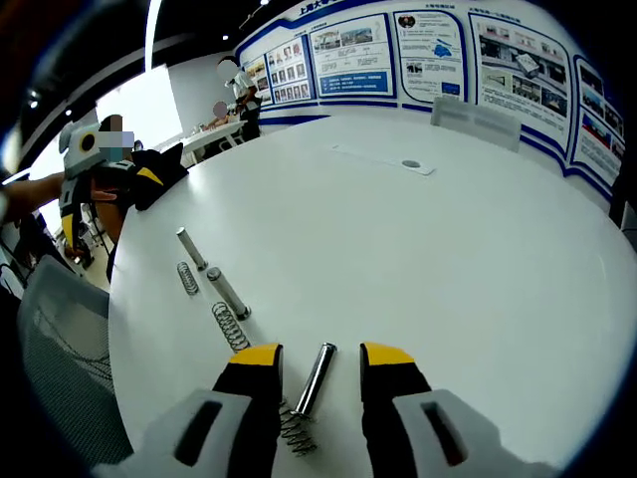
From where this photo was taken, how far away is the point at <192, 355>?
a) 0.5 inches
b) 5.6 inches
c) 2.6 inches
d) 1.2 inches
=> b) 5.6 inches
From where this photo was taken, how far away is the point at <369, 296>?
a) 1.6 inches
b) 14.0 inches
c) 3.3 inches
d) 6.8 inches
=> d) 6.8 inches
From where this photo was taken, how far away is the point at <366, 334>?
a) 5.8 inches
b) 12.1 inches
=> a) 5.8 inches
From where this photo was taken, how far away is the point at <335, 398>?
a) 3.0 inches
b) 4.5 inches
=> b) 4.5 inches
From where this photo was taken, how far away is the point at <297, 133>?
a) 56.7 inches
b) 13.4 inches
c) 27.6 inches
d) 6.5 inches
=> c) 27.6 inches
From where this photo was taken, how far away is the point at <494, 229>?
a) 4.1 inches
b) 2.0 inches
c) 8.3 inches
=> c) 8.3 inches
